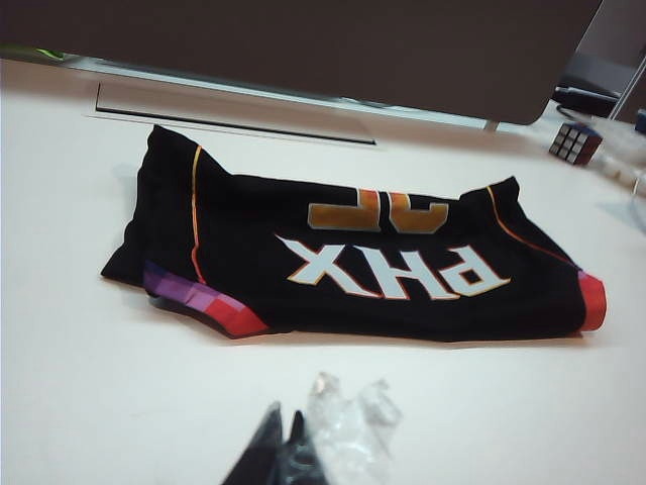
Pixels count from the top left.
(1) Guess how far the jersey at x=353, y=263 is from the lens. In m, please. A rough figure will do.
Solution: 0.40 meters
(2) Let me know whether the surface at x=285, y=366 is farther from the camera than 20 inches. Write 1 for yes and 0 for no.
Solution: 0
